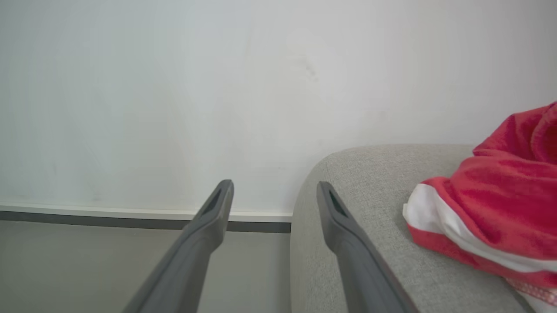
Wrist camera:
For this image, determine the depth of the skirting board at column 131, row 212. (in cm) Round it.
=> It's about 57 centimetres away.
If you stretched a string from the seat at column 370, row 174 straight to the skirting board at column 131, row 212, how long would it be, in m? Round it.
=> 0.61 metres
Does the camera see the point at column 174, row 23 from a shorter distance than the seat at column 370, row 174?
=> no
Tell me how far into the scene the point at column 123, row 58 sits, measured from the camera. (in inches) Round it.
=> Depth: 15 inches.
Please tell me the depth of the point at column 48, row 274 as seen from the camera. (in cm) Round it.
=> Roughly 46 centimetres from the viewpoint.
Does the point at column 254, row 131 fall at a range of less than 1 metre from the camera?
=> yes
